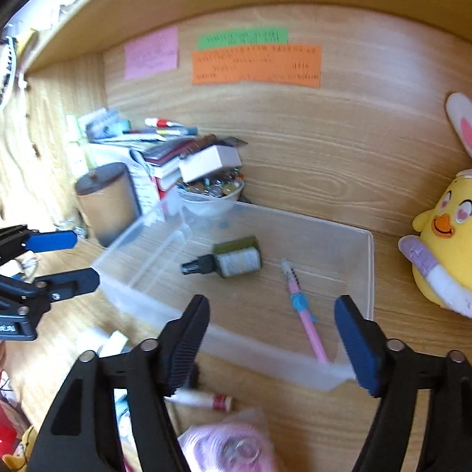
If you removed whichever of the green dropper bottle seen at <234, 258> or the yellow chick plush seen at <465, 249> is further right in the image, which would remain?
the green dropper bottle
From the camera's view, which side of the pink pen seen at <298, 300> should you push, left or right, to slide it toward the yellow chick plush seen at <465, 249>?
left
